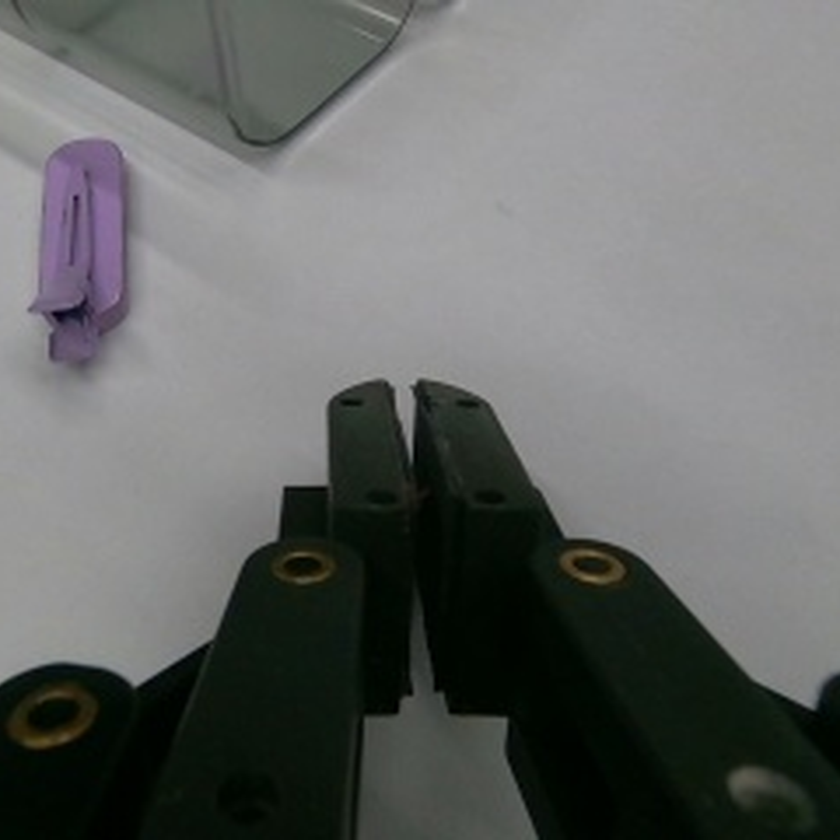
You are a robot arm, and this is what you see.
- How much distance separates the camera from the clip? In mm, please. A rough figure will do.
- 135 mm
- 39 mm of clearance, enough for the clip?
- yes
